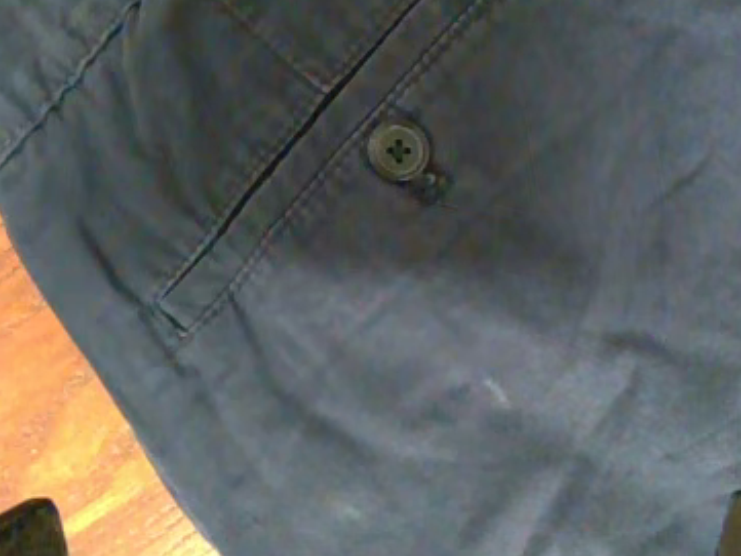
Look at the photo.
- How far is the navy garment at (x=458, y=384) away from the button at (x=399, y=142)?
- Roughly 62 mm
- How far should the jaws open to grab the button at (x=399, y=142)?
- Roughly 15 mm
- What's the camera depth reading for the navy garment at (x=458, y=384)?
- Roughly 166 mm
